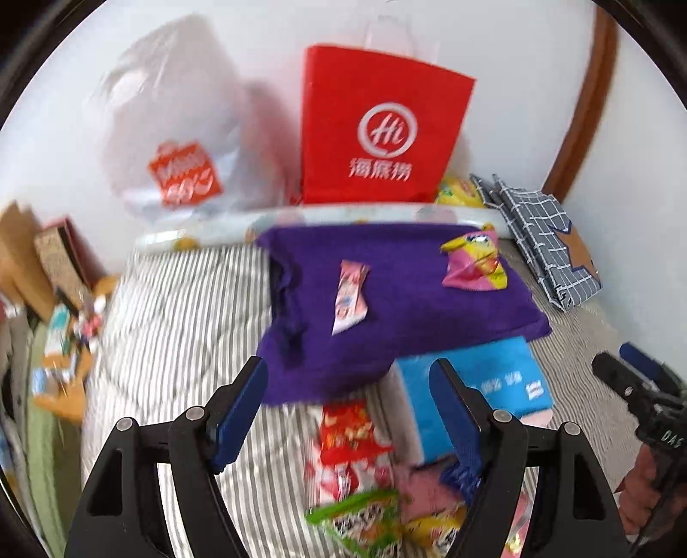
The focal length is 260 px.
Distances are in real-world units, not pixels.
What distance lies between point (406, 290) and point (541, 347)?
0.22m

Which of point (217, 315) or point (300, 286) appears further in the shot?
point (300, 286)

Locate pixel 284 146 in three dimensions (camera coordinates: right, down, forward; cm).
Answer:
(-11.2, -25.3, 39.9)

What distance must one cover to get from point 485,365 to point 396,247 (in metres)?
0.22

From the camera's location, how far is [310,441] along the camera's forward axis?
20.2cm

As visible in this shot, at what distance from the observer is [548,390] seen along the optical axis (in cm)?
19.3

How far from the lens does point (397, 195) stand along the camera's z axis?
1.327ft

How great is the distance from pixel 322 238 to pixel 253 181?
0.404 ft

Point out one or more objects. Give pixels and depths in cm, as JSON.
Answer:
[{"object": "purple cloth", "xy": [399, 300], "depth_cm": 31.5}, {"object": "red packet", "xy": [347, 429], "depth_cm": 18.2}, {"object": "pink-and-white sachet", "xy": [350, 296], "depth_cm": 26.8}, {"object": "green packet", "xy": [356, 520], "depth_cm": 13.2}, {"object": "pink-and-yellow packet", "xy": [472, 261], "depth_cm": 31.5}]

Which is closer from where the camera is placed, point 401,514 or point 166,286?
point 401,514

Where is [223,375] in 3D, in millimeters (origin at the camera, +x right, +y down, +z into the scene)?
(-123, 81, 229)

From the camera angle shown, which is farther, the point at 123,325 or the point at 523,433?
the point at 123,325

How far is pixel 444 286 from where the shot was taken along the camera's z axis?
33.9cm

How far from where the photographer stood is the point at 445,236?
1.283ft

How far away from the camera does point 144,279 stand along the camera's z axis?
0.933ft

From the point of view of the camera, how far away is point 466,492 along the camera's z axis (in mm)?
140

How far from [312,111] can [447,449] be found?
1.265ft

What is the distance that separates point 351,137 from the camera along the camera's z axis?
1.053ft
